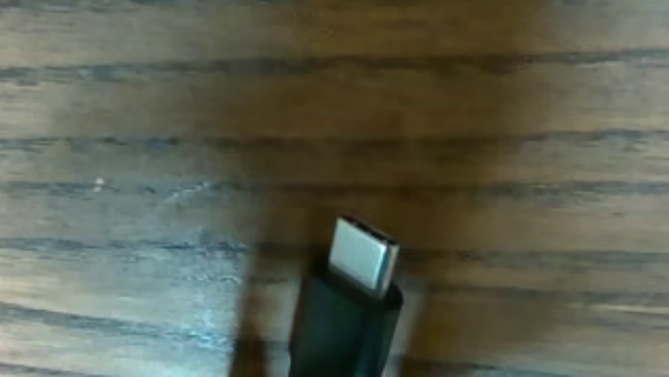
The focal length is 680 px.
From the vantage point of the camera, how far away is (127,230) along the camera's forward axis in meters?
0.082

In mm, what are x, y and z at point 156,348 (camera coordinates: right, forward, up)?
(-23, 90, -21)

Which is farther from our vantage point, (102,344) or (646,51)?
(102,344)

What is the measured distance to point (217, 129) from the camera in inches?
2.97

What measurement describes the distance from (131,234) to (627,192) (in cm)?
5.8

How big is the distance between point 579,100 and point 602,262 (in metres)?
0.021

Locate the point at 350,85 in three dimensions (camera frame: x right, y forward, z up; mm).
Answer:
(2, 72, 11)

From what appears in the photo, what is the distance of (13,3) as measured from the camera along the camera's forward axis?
2.76 inches

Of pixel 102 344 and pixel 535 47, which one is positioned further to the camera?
pixel 102 344

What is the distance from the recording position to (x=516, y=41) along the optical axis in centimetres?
6.9

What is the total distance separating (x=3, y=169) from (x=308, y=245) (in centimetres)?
3.7

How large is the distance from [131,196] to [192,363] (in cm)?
2.5

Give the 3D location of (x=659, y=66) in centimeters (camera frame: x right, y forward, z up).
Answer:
(3.3, 6.9, 1.2)

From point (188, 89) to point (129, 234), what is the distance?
2.1cm

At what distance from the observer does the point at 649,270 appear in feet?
0.264

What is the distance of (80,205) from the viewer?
81 millimetres

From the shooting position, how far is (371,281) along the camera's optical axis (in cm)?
7.8

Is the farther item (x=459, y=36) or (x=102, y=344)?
(x=102, y=344)

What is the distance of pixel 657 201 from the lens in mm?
76

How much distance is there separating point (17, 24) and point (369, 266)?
46 millimetres

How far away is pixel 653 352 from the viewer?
0.086 meters
